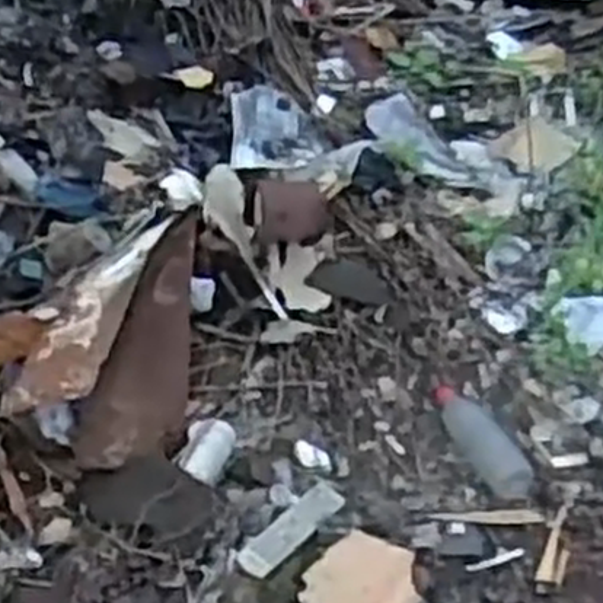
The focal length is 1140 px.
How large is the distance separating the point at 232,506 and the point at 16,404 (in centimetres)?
35.5

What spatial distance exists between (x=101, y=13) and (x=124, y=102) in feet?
0.774

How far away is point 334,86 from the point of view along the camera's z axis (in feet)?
8.234

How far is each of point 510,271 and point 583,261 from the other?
0.142 meters

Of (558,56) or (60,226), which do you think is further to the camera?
(558,56)

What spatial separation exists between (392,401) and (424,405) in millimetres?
55

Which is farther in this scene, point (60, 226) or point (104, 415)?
point (60, 226)

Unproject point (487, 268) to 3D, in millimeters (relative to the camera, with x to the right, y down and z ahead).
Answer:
(354, -63, 2181)

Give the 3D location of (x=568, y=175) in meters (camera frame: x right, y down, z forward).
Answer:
(0.560, -0.264, 2.396)

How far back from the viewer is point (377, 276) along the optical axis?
84.56 inches

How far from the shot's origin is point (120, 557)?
1.624 m

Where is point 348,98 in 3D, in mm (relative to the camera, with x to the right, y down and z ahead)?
(104, -445, 2491)

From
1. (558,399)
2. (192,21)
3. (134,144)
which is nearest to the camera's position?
(558,399)

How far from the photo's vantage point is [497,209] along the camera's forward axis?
2329mm

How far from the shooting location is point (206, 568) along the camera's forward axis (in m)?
1.667

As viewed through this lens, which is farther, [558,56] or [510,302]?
[558,56]

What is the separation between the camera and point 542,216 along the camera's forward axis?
2.296 meters

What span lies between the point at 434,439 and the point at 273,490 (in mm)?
293

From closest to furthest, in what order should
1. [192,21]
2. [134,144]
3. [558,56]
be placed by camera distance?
[134,144]
[192,21]
[558,56]

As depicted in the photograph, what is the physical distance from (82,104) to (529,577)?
118.7 centimetres

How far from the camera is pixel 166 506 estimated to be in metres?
1.681

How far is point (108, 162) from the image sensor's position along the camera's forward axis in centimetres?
211.2

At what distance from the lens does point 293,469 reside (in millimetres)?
1805
